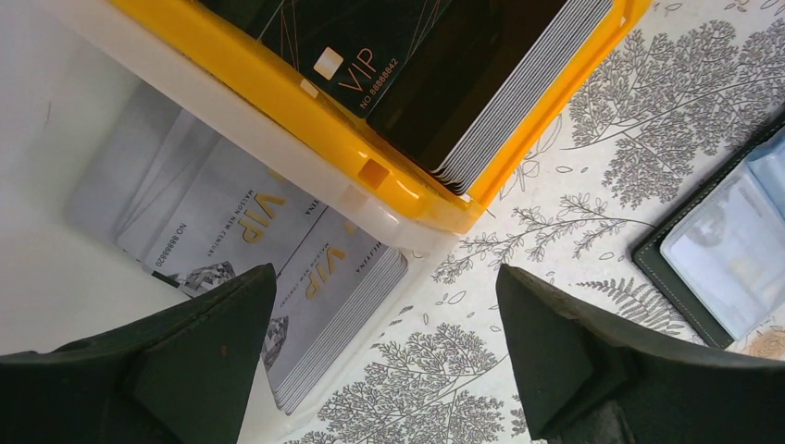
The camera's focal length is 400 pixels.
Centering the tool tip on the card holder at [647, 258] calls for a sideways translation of 14 cm to the right.
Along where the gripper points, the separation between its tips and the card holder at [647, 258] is 5 cm.
